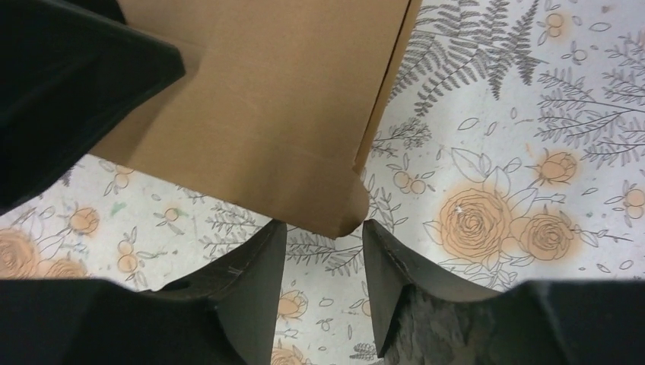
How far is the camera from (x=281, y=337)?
7.70 inches

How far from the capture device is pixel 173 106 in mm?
148

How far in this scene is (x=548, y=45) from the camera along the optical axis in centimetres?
18.6

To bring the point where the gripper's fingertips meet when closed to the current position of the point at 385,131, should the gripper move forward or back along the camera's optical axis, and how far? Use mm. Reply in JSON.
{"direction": "forward", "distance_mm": 43}

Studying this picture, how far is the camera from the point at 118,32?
0.106 metres

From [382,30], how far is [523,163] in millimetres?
112

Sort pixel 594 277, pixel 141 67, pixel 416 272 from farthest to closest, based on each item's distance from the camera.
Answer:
pixel 594 277
pixel 141 67
pixel 416 272

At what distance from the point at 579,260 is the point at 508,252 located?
39 mm

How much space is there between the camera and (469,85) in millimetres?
189

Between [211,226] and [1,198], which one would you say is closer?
[1,198]

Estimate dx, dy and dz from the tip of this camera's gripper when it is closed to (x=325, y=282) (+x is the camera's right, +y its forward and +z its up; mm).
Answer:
(1, 45, -38)

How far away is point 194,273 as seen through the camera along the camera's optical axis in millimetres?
86

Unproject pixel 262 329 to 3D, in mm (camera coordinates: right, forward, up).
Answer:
(-19, 99, -43)

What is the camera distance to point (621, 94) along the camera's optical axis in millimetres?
183

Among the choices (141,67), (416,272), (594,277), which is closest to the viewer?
(416,272)

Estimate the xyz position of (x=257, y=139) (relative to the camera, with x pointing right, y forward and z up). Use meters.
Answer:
(-0.030, 0.143, 0.020)

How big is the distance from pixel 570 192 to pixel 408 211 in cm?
9.1

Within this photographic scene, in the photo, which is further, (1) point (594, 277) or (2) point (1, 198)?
(1) point (594, 277)

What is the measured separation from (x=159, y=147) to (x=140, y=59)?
0.041m

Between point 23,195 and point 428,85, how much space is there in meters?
0.187

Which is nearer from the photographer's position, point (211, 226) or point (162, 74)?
point (162, 74)

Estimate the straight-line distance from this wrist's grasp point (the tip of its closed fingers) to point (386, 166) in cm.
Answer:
6.3

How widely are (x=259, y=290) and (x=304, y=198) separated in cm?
5.2

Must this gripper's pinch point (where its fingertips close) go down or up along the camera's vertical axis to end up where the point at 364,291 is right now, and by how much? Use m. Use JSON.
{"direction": "down", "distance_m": 0.043}

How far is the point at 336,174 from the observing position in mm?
138

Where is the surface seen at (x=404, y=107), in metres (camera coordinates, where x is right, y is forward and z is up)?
(0.046, 0.192, 0.046)

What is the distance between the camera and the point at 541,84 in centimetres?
18.6
